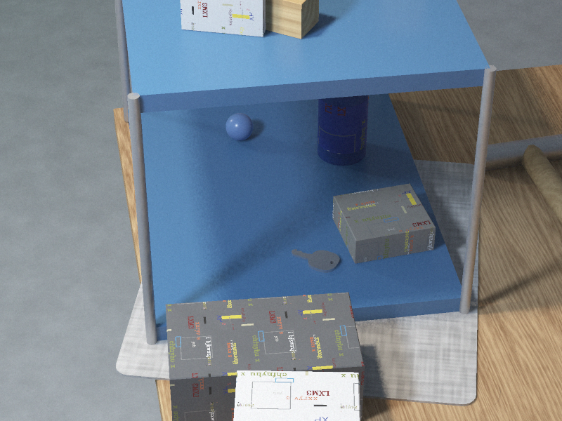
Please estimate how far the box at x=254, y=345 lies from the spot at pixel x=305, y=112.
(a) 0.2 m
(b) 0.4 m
(b)
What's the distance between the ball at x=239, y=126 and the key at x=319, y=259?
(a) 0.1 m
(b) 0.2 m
(b)
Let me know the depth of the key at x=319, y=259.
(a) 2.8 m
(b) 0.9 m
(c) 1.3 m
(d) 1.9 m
(c)
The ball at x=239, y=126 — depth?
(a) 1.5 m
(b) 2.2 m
(a)
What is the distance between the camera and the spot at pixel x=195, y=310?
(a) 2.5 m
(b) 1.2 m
(b)
